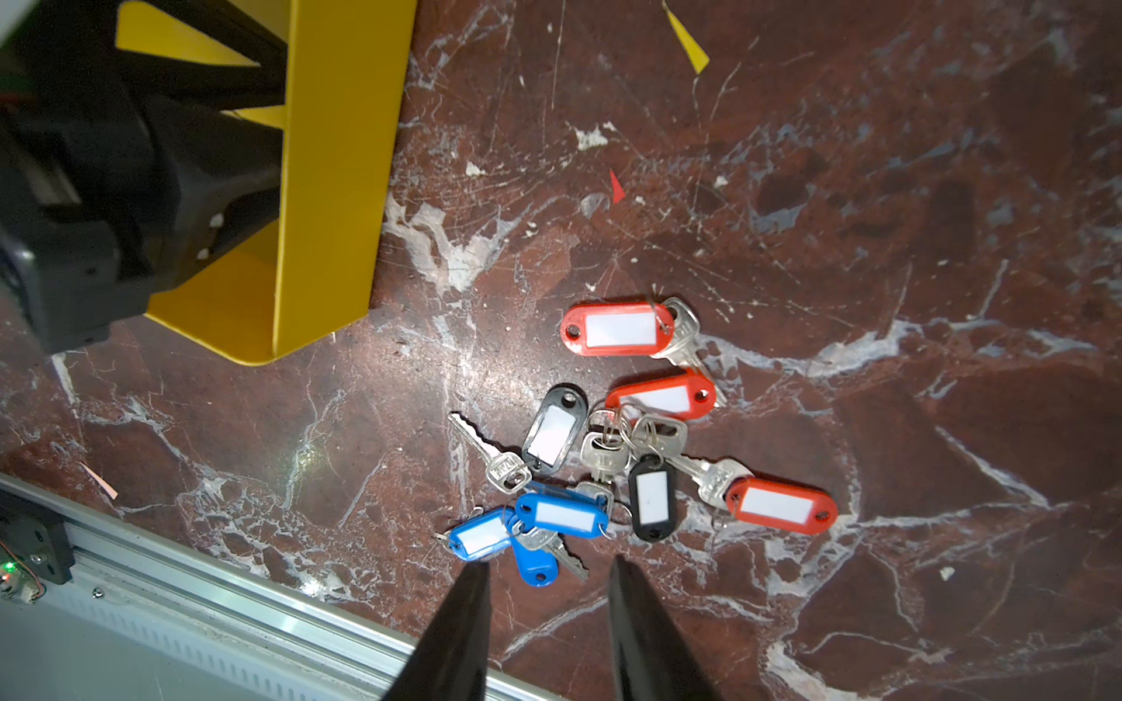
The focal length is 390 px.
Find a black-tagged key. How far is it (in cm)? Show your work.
Position in the image: (652, 475)
Edges: (630, 498), (674, 496)
Size in pixels = √((674 − 630)² + (498 − 496)²) = 44 px
Real size ≈ 2.2 cm
Distance = focal length × real size ÷ size in pixels = 390 × 2.2 ÷ 44 = 19.5 cm
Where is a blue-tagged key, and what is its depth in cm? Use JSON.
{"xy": [477, 538], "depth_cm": 22.9}
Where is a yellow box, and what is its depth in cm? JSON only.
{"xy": [286, 288], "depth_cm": 13.6}
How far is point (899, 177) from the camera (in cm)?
13.9
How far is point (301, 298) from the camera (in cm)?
14.5
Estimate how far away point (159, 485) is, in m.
0.279
